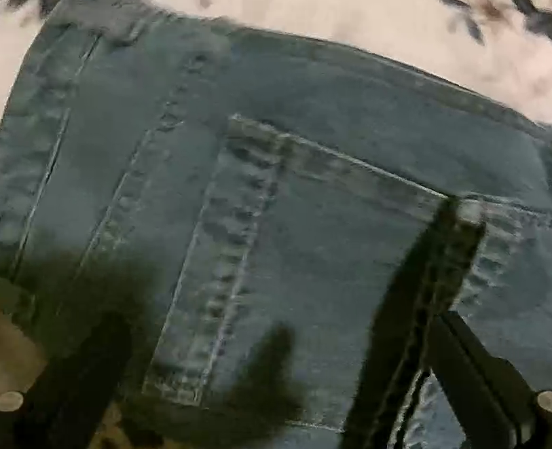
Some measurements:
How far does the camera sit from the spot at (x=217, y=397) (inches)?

about 6.5 inches

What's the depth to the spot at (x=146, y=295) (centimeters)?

about 16.9 centimeters

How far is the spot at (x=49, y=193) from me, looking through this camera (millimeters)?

about 171 millimeters

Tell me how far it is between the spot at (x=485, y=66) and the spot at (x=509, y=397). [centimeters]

about 21.5 centimeters

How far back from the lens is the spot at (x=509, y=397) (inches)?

about 2.7 inches

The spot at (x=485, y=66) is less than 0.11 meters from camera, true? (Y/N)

N

